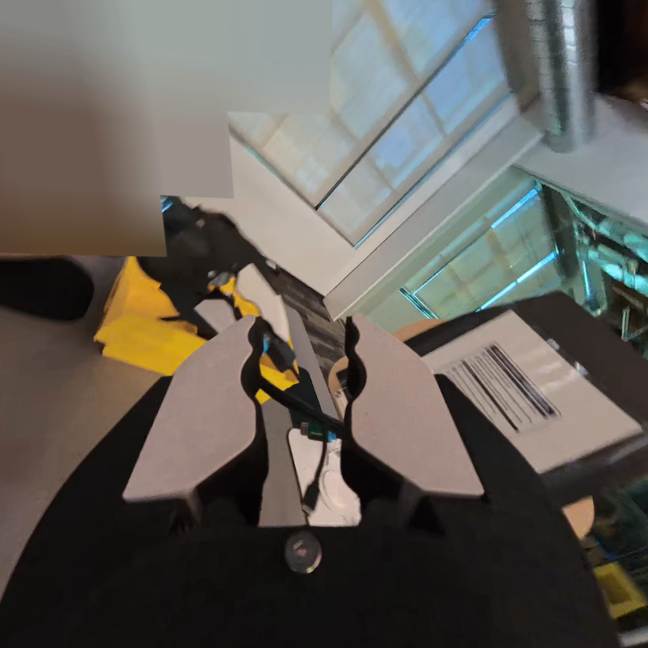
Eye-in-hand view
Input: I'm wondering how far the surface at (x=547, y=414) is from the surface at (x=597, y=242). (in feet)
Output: 14.7
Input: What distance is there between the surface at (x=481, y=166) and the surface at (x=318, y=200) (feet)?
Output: 5.5
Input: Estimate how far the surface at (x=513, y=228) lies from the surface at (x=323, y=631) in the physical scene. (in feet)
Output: 17.4
